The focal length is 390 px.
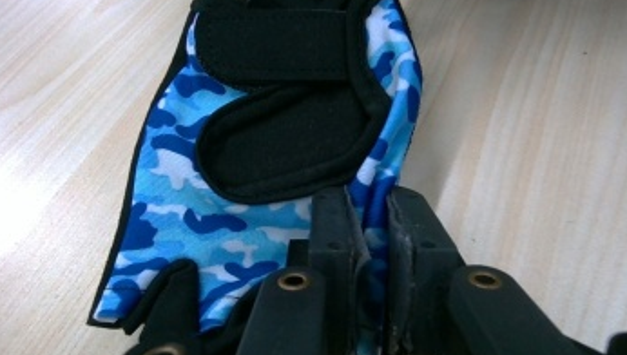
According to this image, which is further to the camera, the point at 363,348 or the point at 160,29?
the point at 160,29

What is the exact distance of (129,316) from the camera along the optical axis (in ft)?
0.286

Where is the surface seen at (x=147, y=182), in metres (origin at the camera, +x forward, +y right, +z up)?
(0.097, -0.040, -0.001)

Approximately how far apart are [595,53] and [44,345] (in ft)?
0.695

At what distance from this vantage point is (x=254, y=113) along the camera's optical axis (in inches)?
3.97

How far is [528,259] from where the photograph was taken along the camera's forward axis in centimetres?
10.8

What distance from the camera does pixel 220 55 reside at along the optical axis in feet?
0.321

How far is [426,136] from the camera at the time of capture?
0.136 m

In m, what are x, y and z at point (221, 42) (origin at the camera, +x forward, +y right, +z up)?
(0.098, -0.022, 0.033)

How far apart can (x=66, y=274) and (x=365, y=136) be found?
11.3cm

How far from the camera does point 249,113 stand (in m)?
0.101

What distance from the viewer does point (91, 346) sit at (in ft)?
0.398

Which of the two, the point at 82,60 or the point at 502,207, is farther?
the point at 82,60

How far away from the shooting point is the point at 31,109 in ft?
0.603

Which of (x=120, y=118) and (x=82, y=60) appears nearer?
(x=120, y=118)

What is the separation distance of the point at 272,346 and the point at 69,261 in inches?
4.54

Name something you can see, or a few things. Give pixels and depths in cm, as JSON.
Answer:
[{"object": "glove", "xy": [260, 136], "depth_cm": 10.1}]
